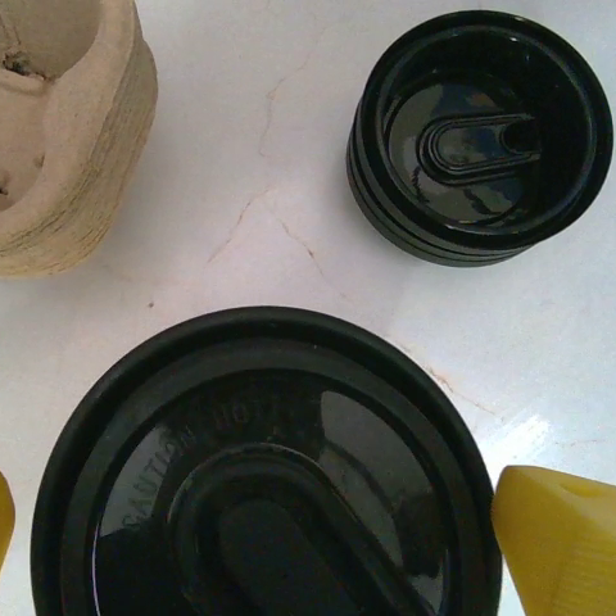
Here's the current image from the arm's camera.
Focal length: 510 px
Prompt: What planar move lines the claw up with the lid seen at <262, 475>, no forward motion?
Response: 0.2 centimeters right, 0.7 centimeters up

